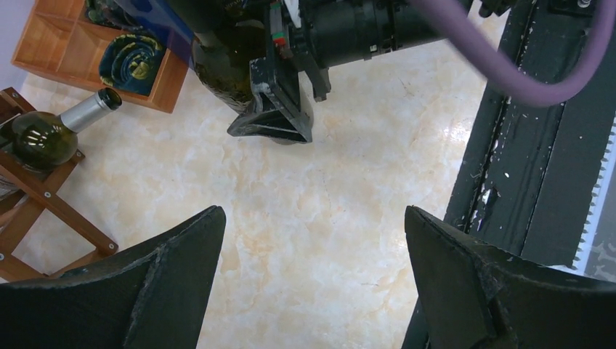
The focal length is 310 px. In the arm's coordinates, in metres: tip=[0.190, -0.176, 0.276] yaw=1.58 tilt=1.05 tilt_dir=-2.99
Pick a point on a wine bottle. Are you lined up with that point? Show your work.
Wine bottle: at (37, 134)
Where the gripper would land if lowered vertically: (360, 223)
Gap right in the image ≈ -0.385 m
Gap up in the image ≈ 0.106 m
Image right, in the arm's axes = (cos(yaw), sin(yaw)) = (cos(1.58), sin(1.58)) = (-0.009, 1.000)
Image up, in the arm's axes = (-sin(yaw), cos(yaw)) = (-1.000, -0.009)
Move = gap right × image right + gap up × image up = -0.385 × (-0.009, 1.000) + 0.106 × (-1.000, -0.009) = (-0.103, -0.386) m
Goal = tip + move = (0.190, -0.176) + (-0.103, -0.386) = (0.087, -0.562) m
Distance to move = √((-0.103)² + (-0.386)²) = 0.400 m
Lined up (within 0.02 m)? 0.400 ≥ 0.02, so no
